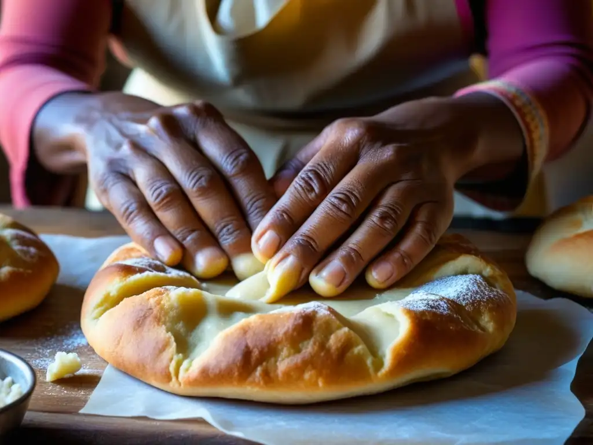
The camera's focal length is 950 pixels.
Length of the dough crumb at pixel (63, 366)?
I'd say 23 millimetres.
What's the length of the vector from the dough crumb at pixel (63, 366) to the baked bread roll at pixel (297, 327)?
The distance is about 148 millimetres.
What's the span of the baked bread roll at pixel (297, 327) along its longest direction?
261 millimetres.
